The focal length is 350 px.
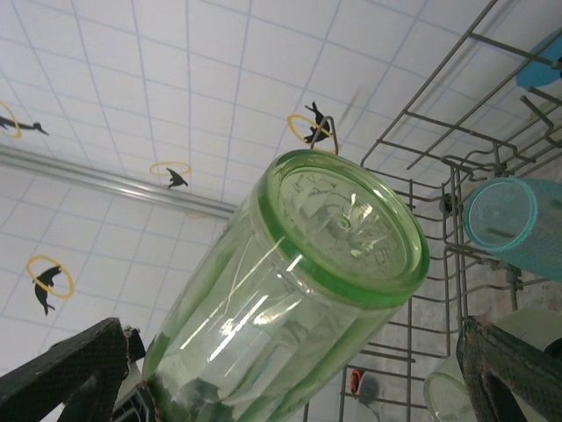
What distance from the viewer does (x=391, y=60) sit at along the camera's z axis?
416 mm

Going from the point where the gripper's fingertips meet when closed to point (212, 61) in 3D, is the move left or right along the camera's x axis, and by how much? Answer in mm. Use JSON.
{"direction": "left", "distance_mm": 100}

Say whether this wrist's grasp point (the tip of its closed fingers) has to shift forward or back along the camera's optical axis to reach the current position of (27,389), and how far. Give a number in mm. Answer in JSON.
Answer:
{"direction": "back", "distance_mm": 34}

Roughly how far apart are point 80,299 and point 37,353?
4.55 inches

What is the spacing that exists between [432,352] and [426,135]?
32.1cm

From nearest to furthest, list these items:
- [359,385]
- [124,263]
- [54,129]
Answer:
[359,385]
[54,129]
[124,263]

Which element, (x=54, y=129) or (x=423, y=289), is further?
(x=54, y=129)

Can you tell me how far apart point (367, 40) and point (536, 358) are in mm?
406

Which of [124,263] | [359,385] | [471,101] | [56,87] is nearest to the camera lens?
[471,101]

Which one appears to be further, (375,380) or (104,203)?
(104,203)

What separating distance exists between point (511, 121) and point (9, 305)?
920 mm

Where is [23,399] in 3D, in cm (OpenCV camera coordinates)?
(-4.6, 3.3, 6.0)

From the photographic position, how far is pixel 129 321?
27.52 inches

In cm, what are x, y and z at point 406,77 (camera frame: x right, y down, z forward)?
(15.5, -17.0, 43.5)

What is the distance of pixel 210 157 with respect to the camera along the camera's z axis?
66.7 centimetres

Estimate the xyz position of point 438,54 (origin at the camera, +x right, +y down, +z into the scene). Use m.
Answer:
(0.180, -0.184, 0.398)

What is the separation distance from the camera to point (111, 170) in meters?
0.777

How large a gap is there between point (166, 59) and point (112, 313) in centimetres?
51.0

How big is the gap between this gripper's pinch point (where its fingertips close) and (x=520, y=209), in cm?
20.8

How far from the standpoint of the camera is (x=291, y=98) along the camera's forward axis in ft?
1.638

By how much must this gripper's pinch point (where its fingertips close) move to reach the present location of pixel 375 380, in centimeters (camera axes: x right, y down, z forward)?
(16.5, 27.5, 53.1)

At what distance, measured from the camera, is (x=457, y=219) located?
1.583 ft

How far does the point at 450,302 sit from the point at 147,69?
1.805 feet

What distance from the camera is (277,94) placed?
499 mm

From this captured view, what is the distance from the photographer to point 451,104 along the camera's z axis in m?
0.457

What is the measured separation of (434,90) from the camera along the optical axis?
44.2 centimetres

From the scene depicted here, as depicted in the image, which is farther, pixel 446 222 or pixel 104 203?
pixel 104 203
